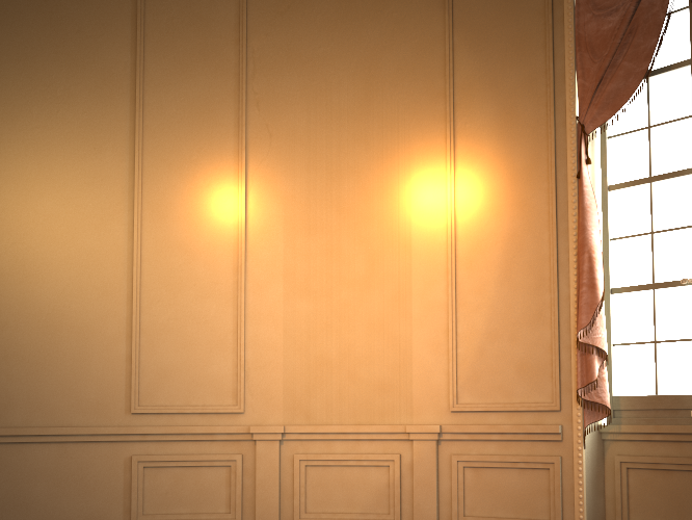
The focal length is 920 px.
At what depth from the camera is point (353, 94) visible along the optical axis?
6.14 meters

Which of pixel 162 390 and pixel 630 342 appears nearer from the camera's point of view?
pixel 630 342

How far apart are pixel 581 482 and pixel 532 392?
1.95 ft

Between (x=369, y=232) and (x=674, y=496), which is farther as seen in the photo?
(x=369, y=232)

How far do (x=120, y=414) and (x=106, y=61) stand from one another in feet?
7.44

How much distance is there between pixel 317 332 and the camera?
592cm

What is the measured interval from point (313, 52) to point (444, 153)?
1.14 metres

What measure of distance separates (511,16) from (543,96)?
1.89ft

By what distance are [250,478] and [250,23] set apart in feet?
9.81

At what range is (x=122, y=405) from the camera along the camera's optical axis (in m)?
5.81

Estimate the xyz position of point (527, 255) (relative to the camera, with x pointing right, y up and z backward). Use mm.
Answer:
(1088, 28, -5515)

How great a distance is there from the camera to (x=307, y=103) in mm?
6182

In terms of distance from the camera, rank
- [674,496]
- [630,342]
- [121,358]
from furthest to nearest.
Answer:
[121,358] > [630,342] > [674,496]

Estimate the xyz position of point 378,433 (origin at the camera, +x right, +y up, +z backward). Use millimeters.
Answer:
(204, -1083, -5703)

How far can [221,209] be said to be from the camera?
6.10 metres

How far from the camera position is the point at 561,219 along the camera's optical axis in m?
5.42

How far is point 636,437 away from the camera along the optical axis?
203 inches

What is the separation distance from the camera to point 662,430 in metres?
5.01

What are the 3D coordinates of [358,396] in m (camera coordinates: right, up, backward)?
(0.08, -0.87, -5.80)

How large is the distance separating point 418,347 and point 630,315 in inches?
51.1

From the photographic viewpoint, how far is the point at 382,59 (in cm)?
612

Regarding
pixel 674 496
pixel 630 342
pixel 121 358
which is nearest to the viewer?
pixel 674 496

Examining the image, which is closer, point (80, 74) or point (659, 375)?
point (659, 375)
